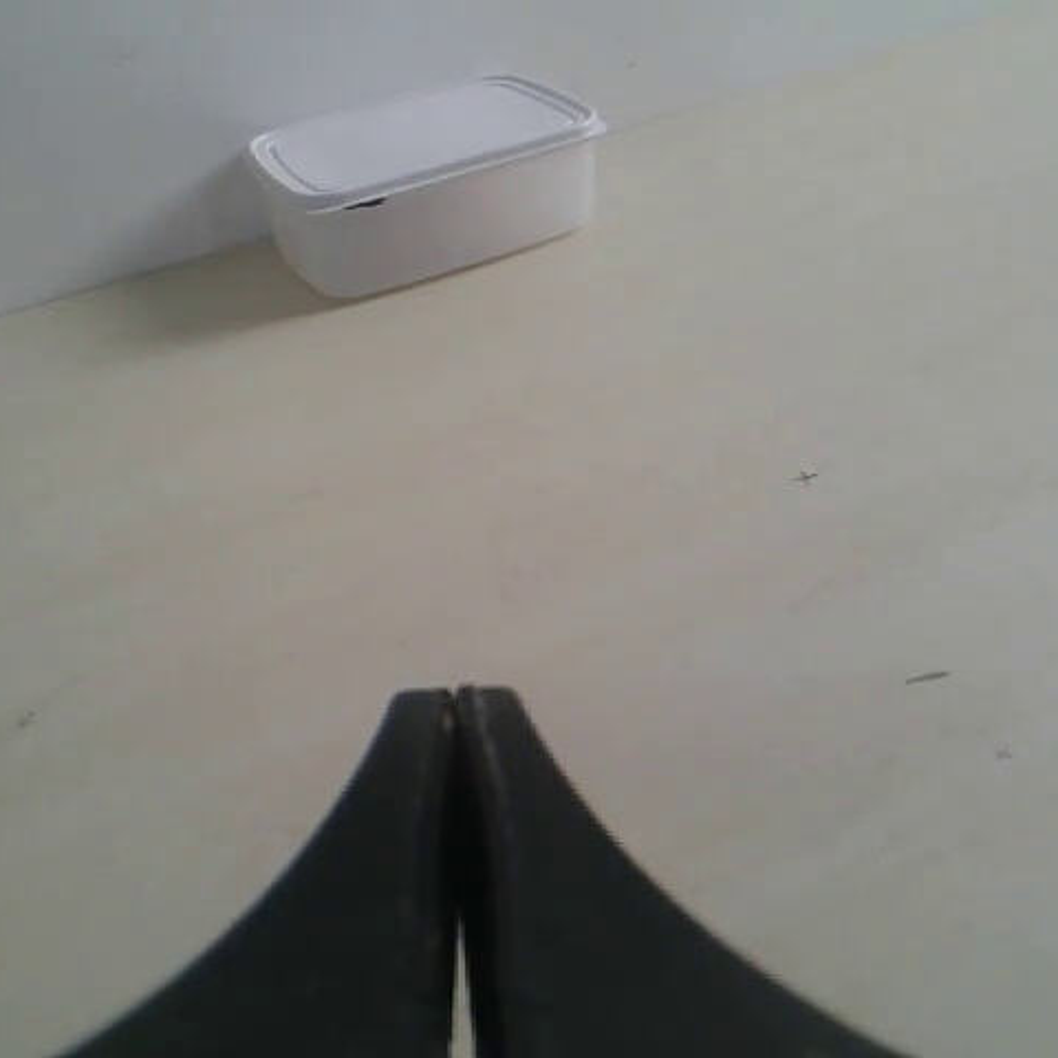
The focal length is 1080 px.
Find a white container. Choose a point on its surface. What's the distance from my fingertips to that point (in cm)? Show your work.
Where the fingertips would meet: pixel (458, 769), depth ≈ 12.0 cm
White container: pixel (428, 184), depth ≈ 56.4 cm
Forward = object depth − fingertip depth = 56.4 − 12.0 = 44.4 cm
Right of the fingertips ≈ -0.9 cm
Down from the fingertips ≈ -18.6 cm
Total distance = √(forward² + right² + down²) = √(44.4² + (-0.9)² + (-18.6)²) = 48.1 cm
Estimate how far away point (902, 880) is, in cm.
28.4
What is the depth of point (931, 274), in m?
0.536
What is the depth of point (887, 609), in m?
0.361
